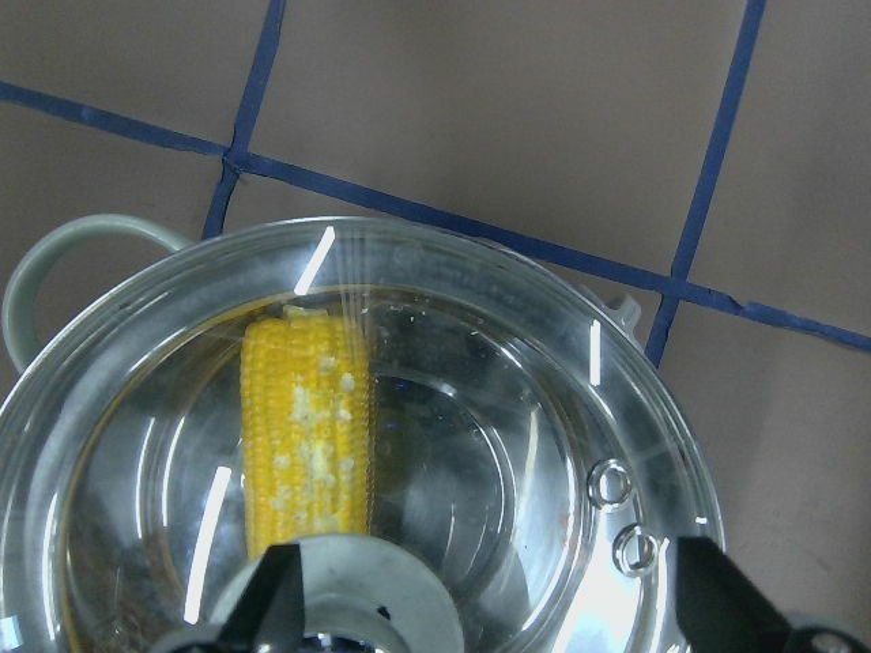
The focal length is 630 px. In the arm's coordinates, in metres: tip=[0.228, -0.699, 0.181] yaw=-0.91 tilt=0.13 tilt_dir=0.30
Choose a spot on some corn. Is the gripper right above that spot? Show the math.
Corn: pixel (304, 357)
Spot straight below the gripper: (452, 451)
Offset right in the image ~ -0.055 m
Offset up in the image ~ 0.048 m
Image right, in the arm's axes = (cos(yaw), sin(yaw)) = (cos(-0.91), sin(-0.91)) = (0.614, -0.790)
Image up, in the arm's axes = (-sin(yaw), cos(yaw)) = (0.790, 0.614)
Move = offset right * image right + offset up * image up = -0.055 * (0.614, -0.790) + 0.048 * (0.790, 0.614) = (0.004, 0.073) m
Goal = tip + move = (0.228, -0.699) + (0.004, 0.073) = (0.232, -0.626) m
Distance to move = sqrt(0.004**2 + 0.073**2) = 0.073 m
Lined up (within 0.02 m)? 0.073 >= 0.02, so no
